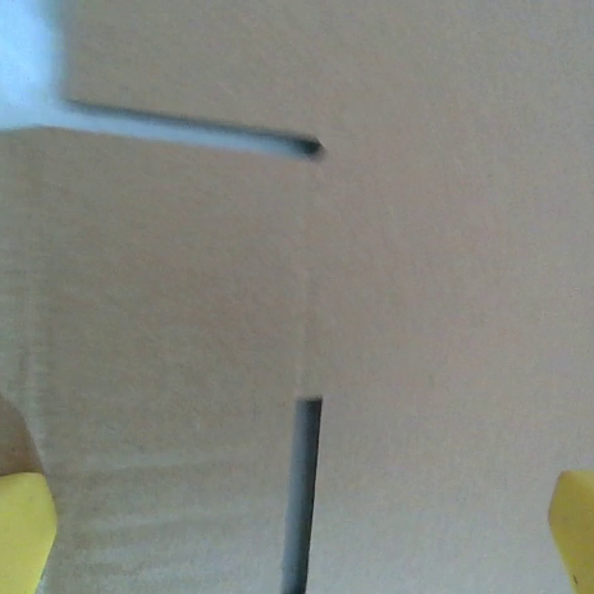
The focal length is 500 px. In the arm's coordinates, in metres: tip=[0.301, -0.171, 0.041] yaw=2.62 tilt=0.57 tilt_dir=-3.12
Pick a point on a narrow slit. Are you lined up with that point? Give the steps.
Narrow slit: pixel (307, 409)
Where the gripper would land: (249, 450)
Offset right in the picture ~ 0.015 m
Offset up in the picture ~ 0.008 m
Picture right, in the arm's axes = (cos(yaw), sin(yaw)) = (cos(2.62), sin(2.62)) = (-0.867, 0.498)
Picture up, in the arm's axes = (-sin(yaw), cos(yaw)) = (-0.498, -0.867)
Move = offset right * picture right + offset up * picture up = 0.015 * (-0.867, 0.498) + 0.008 * (-0.498, -0.867) = (-0.017, 0.001) m
New position = tip + move = (0.301, -0.171) + (-0.017, 0.001) = (0.284, -0.170) m
Length of the move = sqrt((-0.017)**2 + 0.001**2) = 0.017 m
Lined up (within 0.02 m)? 0.017 < 0.02, so yes
